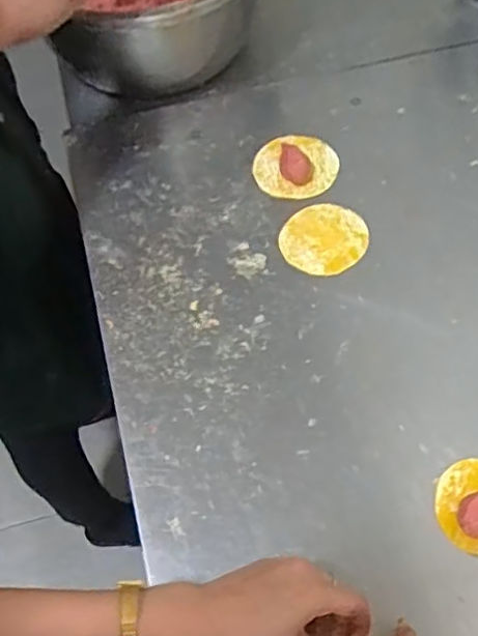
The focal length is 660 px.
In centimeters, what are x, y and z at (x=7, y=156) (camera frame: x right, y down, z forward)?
(-21.0, -14.1, 66.5)

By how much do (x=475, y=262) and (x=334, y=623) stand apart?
1.209ft

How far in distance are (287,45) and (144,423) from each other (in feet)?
1.542

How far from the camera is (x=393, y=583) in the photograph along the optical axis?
1.574ft

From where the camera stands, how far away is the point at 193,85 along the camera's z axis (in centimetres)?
78.3

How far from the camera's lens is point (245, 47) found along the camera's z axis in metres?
0.772

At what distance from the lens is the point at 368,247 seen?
653 mm

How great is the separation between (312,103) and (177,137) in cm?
14.9

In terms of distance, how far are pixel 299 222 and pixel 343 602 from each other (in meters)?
0.382

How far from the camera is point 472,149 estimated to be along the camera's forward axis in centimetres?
71.0

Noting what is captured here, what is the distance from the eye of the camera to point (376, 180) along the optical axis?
700 mm

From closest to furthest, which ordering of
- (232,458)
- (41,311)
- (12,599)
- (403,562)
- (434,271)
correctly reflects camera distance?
1. (12,599)
2. (403,562)
3. (232,458)
4. (434,271)
5. (41,311)

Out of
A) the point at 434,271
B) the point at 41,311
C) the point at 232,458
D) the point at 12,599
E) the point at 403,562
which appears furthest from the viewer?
the point at 41,311

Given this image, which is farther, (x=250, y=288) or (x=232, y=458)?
(x=250, y=288)

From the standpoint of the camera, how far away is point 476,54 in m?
0.792

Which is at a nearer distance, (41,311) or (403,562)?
(403,562)

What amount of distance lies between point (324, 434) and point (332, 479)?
0.040 m

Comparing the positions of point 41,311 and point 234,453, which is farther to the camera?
point 41,311

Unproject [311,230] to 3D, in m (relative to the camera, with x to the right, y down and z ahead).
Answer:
(0.073, -0.081, 0.672)

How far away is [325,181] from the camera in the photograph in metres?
0.703

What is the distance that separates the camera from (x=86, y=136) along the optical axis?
75.6 cm

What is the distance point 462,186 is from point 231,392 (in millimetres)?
320

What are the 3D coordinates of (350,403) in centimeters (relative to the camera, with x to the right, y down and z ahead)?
(9.8, 7.6, 56.6)
